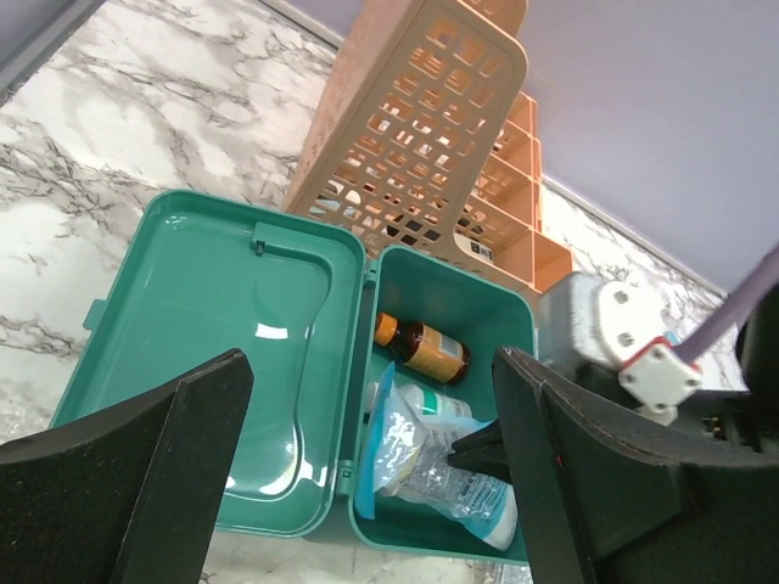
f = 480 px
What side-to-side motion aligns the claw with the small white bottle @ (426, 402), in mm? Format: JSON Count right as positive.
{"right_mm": 37}
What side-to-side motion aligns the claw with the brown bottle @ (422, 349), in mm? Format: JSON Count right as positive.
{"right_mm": 36}
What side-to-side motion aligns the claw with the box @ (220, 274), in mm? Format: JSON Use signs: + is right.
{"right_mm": -117}
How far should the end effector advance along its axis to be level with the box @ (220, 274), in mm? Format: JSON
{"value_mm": 154}
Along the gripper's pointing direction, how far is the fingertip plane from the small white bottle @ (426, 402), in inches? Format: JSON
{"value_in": 4.7}
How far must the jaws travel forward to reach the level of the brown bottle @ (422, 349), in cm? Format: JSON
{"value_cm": 16.8}
